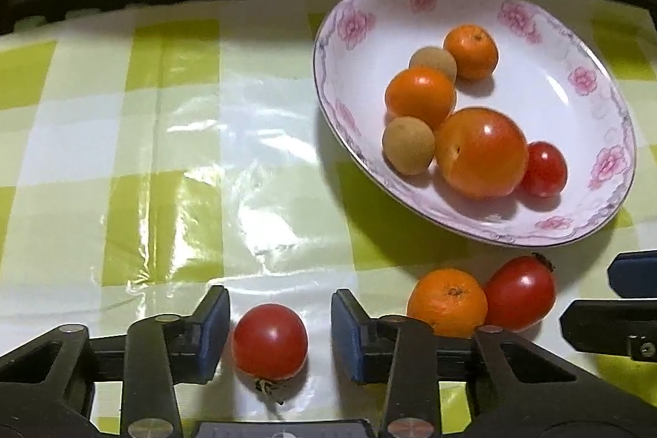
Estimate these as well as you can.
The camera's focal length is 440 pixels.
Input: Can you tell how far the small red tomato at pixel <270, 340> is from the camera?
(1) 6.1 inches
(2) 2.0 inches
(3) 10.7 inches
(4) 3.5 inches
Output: 1
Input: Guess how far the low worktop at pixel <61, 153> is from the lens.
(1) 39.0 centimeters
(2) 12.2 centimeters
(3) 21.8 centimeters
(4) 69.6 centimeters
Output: 3
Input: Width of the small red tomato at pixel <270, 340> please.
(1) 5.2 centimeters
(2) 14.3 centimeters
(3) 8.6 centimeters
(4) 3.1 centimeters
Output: 4
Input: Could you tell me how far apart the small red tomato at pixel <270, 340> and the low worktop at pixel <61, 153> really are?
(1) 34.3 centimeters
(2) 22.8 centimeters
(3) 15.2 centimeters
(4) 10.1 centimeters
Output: 3
